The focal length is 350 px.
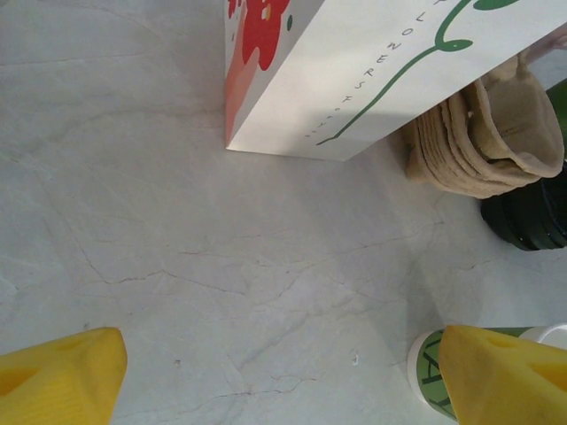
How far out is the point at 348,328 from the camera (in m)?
0.277

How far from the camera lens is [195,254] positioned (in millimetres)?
246

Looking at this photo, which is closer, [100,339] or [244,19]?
[100,339]

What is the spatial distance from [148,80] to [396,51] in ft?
0.599

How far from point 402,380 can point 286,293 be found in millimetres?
125

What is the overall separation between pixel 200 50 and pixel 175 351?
0.231 meters

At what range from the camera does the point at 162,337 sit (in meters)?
0.226

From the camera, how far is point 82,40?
0.249 metres

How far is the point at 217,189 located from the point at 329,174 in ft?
0.327

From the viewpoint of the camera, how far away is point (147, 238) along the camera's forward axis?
0.775 ft

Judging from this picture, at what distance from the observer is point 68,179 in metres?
0.226

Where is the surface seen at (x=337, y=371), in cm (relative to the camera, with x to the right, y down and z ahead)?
(4.6, 12.1, 26.6)

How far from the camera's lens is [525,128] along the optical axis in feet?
0.962

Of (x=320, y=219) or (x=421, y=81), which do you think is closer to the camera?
(x=421, y=81)

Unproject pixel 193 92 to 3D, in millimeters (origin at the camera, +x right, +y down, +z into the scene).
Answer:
(-67, -95, 273)

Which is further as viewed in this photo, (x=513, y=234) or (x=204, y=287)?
(x=513, y=234)

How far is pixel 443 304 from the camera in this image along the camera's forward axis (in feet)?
1.044

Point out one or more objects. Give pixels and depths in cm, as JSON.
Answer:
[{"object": "white paper bag", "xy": [381, 62], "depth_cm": 17.5}]
